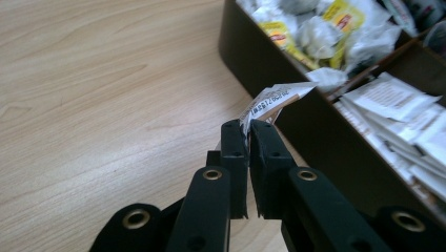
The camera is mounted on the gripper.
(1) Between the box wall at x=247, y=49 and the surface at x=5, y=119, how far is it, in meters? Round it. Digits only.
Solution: 0.18
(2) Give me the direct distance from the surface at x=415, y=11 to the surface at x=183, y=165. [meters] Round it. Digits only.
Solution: 0.28
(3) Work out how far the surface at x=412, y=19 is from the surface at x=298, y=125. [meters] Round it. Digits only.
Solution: 0.18
